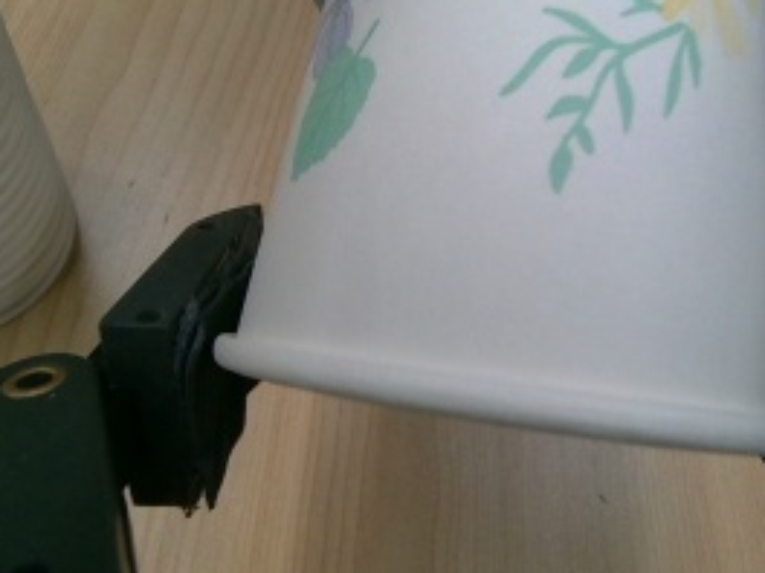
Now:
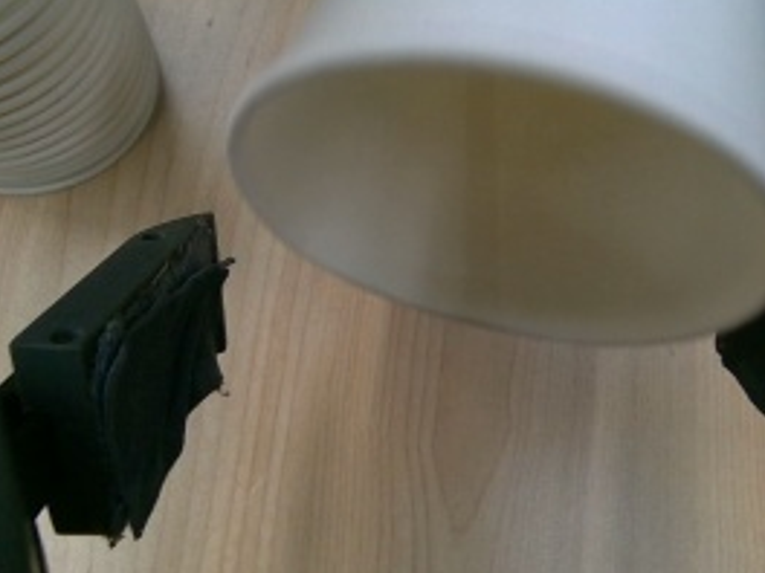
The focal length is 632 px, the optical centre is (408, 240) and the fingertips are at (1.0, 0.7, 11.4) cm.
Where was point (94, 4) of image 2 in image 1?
[7, 149]
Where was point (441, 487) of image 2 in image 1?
out of view
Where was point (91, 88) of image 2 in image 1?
out of view
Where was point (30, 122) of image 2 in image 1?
out of view
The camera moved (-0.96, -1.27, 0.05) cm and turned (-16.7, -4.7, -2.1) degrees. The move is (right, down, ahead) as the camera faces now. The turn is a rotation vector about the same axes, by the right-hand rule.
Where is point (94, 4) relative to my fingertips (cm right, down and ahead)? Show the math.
Same point in image 1: (7, 149)
Lens distortion: small
Without the rotation = (7, 149) rotated by (16.7, 4.7, 2.1) degrees = (51, -58)
Parallax in y = -58 - 4 = -62 px
Pixels from centre = -58 - 240 = -298 px
Depth = (focal length · move down - pixels from centre · move ahead) / parallax = (632 · (-1.27) - (-298) · 0.05) / (-62) = (-802.64 - (-14.9)) / (-62) = -787.74 / (-62) = 12.7 cm
Right of the camera = (x - centre x) · depth / focal length = (94 - 408) · 12.7 / 632 = -6.3 cm
Down from the camera = (y - centre y) · depth / focal length = (4 - 240) · 12.7 / 632 = -4.7 cm
Offset = (right, down, depth) - fingertips = (-6.3, -4.7, 12.7) - (1.0, 0.7, 11.4) = (-7.3, -5.4, 1.3) cm
If I closed now, would that point be between the fingertips? no
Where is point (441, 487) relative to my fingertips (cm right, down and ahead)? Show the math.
Same point in image 1: out of view, so can't triangulate
Depth by eye ≈ 17.6 cm
Right of the camera = (x - centre x) · depth / focal length = (441 - 408) · 17.6 / 632 = 0.9 cm
Down from the camera = (y - centre y) · depth / focal length = (487 - 240) · 17.6 / 632 = 6.9 cm
Offset = (right, down, depth) - fingertips = (0.9, 6.9, 17.6) - (1.0, 0.7, 11.4) = (-0.1, 6.2, 6.2) cm
If I closed now, would that point be between the fingertips? no
